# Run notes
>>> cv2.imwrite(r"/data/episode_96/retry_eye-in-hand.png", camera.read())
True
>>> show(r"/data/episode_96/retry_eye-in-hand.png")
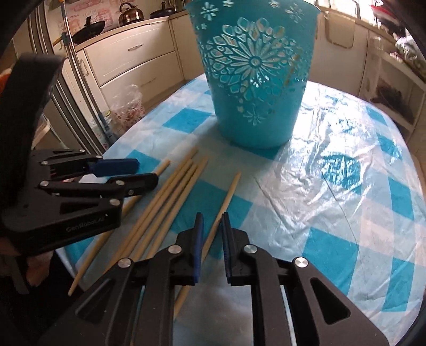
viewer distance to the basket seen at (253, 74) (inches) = 4.2
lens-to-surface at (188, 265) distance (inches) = 2.7
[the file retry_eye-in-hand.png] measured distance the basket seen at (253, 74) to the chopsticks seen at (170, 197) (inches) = 5.0
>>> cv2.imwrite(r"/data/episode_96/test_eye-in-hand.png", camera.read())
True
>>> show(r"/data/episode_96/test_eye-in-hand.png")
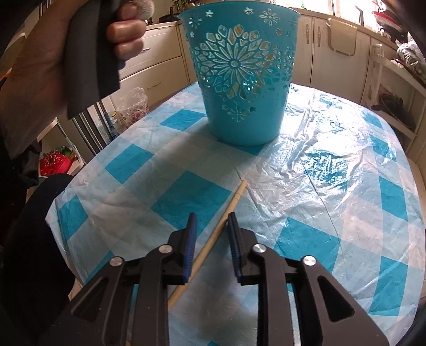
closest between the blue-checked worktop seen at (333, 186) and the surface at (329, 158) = blue-checked worktop seen at (333, 186)
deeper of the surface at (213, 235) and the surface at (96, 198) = surface at (96, 198)
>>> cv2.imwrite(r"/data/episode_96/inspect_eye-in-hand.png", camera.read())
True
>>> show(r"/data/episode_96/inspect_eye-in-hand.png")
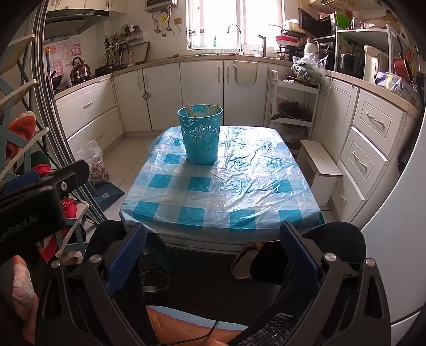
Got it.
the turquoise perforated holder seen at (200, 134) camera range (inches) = 16.7
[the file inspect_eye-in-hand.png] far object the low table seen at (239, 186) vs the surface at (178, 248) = surface at (178, 248)
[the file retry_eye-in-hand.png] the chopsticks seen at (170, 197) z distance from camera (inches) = 5.8
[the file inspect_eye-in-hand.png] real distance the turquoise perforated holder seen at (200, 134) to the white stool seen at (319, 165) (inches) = 28.0
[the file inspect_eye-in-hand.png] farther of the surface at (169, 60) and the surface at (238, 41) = surface at (238, 41)
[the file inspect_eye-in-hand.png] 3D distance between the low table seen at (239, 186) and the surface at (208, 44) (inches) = 71.1
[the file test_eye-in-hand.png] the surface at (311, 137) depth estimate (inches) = 7.3
